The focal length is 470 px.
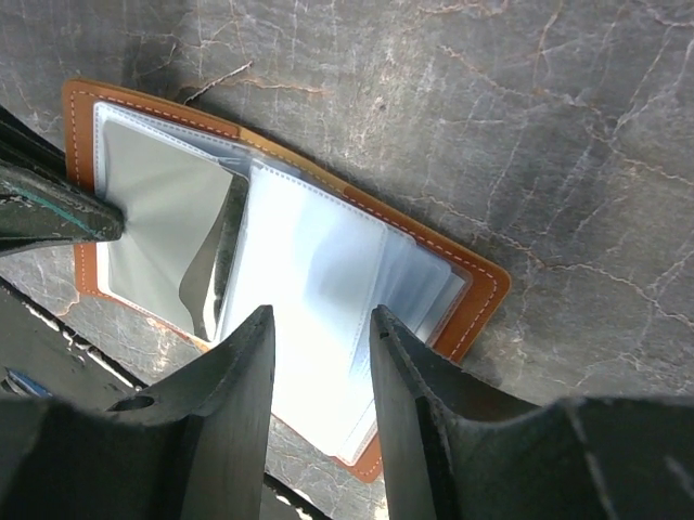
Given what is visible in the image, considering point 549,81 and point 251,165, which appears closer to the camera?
point 549,81

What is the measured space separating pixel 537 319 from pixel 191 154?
12.1 centimetres

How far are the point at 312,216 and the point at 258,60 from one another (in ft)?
0.18

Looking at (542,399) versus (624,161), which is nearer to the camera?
(624,161)

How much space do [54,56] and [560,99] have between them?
0.19m

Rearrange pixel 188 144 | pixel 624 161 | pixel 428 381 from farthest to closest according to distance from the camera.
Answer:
pixel 188 144, pixel 624 161, pixel 428 381

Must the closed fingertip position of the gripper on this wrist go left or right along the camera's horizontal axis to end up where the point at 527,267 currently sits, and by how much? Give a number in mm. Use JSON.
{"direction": "right", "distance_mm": 61}

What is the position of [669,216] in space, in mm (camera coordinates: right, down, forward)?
(81, -11, 121)

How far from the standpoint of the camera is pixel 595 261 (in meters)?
0.13

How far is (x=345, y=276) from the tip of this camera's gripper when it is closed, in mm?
15

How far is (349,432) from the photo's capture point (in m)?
0.18

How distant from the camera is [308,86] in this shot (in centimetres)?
14.7

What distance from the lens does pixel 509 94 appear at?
0.413ft

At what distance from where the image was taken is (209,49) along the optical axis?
0.514ft

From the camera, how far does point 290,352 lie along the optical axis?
6.97 inches

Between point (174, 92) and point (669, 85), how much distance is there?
0.495ft

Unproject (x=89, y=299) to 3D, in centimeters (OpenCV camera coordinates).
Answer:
(-13.2, 2.0, 23.4)

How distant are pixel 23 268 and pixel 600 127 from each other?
0.908 ft

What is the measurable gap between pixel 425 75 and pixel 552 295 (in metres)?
0.07

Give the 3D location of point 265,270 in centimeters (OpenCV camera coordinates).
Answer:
(-3.0, 0.4, 16.7)

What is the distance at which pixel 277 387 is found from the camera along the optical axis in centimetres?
18.7

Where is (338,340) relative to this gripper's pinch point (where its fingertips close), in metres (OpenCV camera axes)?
(0.005, 0.011, 0.015)

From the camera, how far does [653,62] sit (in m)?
0.11

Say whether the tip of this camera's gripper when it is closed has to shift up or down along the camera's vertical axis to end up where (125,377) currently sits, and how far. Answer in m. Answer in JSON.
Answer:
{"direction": "down", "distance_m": 0.046}

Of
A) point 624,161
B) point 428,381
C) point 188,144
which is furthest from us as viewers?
point 188,144

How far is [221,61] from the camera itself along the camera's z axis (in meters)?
0.16
